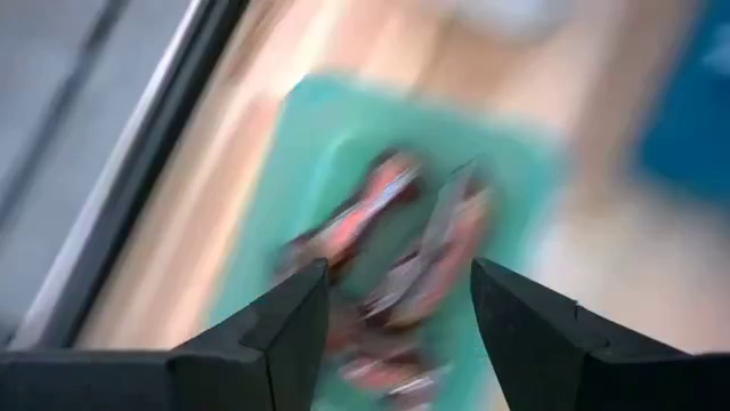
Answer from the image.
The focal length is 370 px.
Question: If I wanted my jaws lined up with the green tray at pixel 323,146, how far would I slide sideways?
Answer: From here, 3.9 centimetres to the left.

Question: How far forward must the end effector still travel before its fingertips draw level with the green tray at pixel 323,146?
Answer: 13.9 centimetres or so.

